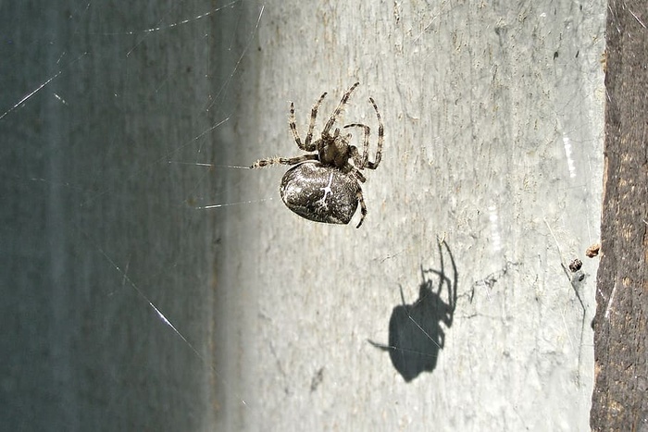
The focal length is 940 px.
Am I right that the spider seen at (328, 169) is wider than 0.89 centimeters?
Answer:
yep
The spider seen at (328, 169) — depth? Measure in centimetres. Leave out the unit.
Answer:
17.3
